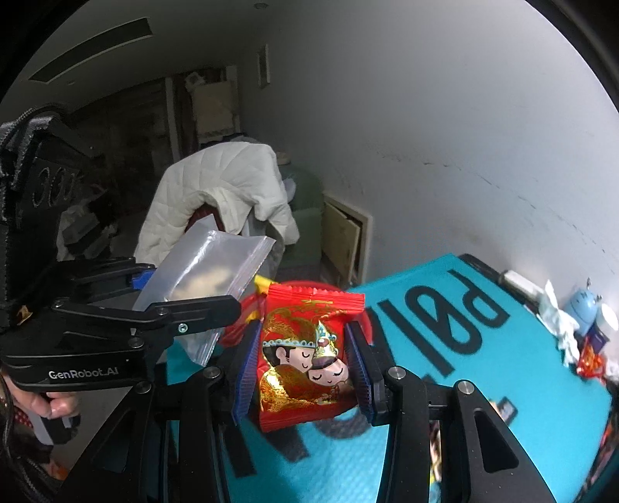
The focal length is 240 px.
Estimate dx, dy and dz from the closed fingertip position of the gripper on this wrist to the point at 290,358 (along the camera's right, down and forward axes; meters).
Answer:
(-0.007, 0.004, -0.032)

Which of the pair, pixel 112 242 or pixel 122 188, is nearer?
pixel 112 242

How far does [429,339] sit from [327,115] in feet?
3.43

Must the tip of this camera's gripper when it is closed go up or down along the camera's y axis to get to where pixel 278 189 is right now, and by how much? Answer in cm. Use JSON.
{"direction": "up", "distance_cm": 24.8}

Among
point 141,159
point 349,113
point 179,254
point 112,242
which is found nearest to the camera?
point 179,254

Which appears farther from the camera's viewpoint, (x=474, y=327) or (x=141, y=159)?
(x=141, y=159)

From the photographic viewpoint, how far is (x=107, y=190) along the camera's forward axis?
2.36m

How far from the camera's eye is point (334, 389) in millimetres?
92

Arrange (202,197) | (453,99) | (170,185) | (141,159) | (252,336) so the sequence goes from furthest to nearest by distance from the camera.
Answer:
(141,159) > (170,185) > (202,197) > (453,99) > (252,336)

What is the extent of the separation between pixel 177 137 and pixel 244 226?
2.93 meters

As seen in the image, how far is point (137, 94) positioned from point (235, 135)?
1.78m

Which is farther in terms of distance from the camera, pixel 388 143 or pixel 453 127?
pixel 388 143

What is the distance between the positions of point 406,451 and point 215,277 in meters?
0.14

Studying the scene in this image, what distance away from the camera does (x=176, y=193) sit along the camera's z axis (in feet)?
2.31

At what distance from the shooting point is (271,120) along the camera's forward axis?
162.6cm

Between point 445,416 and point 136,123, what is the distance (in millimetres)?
3806

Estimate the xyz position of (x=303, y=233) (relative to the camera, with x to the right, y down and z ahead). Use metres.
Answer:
(-0.007, -0.149, 1.117)

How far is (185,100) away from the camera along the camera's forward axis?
2.23m

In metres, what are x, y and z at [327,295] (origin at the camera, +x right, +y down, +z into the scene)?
(0.012, 0.016, 0.123)

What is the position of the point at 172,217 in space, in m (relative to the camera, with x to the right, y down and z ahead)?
(-0.440, -0.158, 0.697)

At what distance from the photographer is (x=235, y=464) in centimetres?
17.9

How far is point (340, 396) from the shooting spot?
9.0 centimetres

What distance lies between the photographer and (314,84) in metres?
0.96

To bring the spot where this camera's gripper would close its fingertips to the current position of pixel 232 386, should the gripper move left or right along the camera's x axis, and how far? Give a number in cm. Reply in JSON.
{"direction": "left", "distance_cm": 2.5}

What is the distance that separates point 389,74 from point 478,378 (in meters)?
0.84

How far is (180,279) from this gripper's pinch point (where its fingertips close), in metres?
0.09

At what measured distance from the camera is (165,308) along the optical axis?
0.324 ft
